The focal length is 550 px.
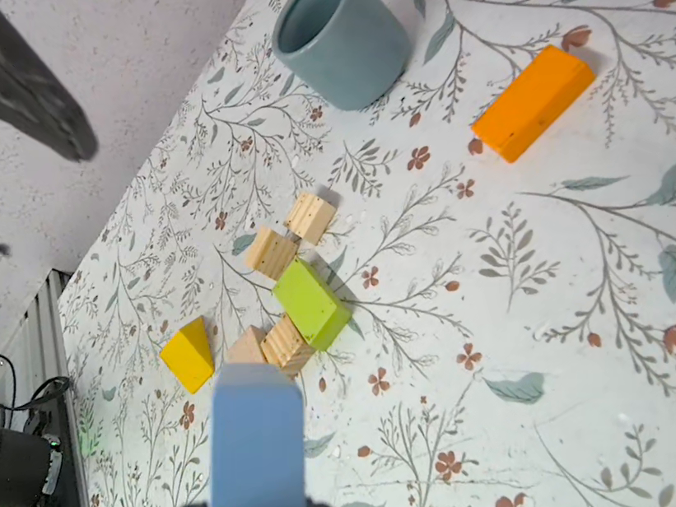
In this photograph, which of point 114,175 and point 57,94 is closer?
point 57,94

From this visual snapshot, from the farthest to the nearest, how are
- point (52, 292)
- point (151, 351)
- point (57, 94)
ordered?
1. point (52, 292)
2. point (151, 351)
3. point (57, 94)

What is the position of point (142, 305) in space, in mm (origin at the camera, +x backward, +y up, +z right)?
(-535, -48, -200)

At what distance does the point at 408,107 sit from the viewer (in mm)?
392

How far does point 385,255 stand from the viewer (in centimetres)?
35.4

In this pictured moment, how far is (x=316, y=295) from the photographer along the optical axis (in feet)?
1.181

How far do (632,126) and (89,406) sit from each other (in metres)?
0.502

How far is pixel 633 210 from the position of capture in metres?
0.271

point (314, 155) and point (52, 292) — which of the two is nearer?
point (314, 155)

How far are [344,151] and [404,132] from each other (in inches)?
2.14

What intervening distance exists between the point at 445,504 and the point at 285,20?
32.0 centimetres

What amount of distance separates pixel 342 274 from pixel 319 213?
0.047m

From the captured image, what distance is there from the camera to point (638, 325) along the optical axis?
25.2 centimetres

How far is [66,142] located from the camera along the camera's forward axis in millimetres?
111

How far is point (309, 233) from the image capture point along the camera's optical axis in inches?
15.50

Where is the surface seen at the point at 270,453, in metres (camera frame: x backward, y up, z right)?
(-0.086, -0.029, -0.011)

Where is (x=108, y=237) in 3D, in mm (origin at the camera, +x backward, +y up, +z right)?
(-658, 20, -291)

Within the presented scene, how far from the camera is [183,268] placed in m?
0.511

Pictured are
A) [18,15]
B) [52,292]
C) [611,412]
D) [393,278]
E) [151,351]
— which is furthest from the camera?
[52,292]

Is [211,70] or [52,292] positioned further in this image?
[52,292]

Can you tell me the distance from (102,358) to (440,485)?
0.399 metres

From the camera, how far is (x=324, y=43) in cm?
36.3

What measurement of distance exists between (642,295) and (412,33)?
0.248 metres
